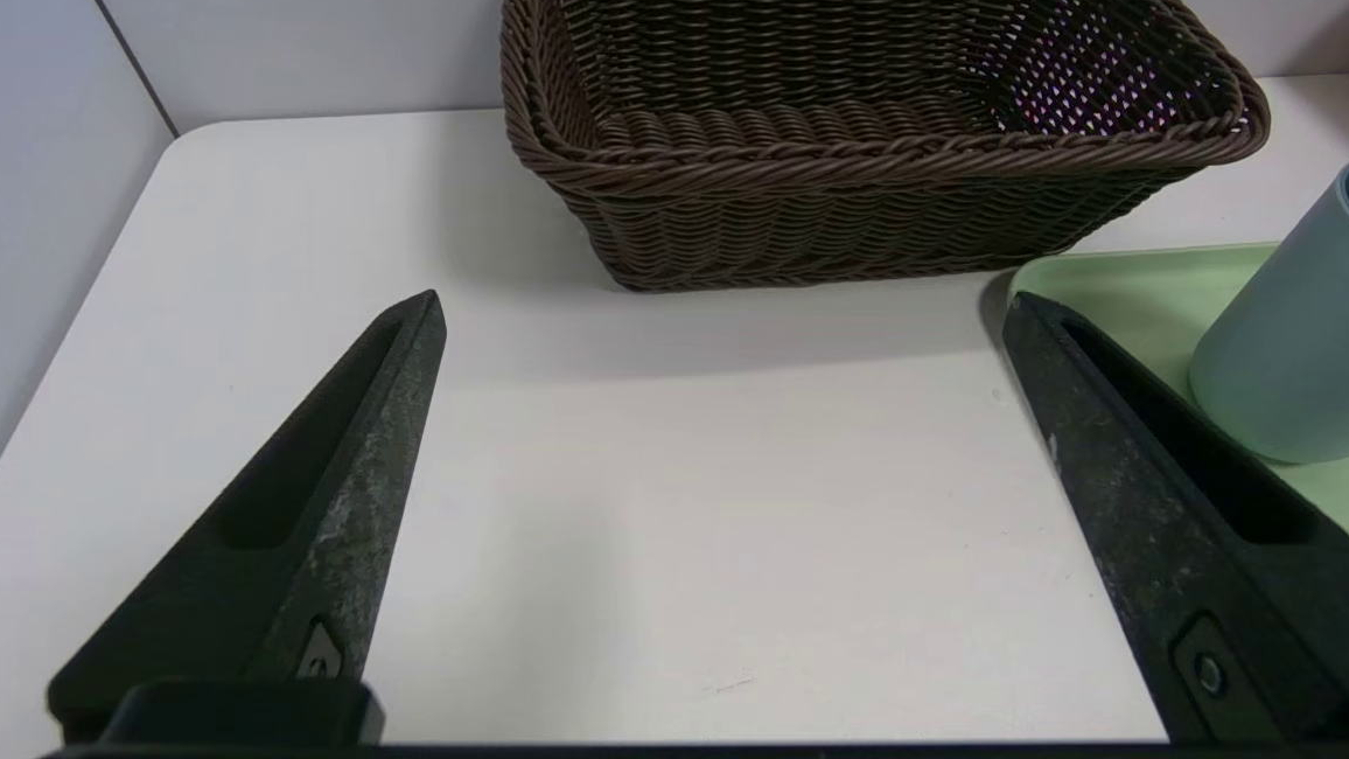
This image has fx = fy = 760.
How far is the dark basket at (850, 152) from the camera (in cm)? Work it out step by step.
Real size ≈ 28.9 cm
Opposite edges: (503, 105), (1267, 105)
Size in pixels = 1267 - 503 = 764 px
Depth = focal length × real size / size in pixels = 760 × 28.9 / 764 = 28.7 cm
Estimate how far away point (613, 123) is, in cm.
41.6
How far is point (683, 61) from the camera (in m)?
0.411
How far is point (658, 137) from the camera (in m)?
0.409
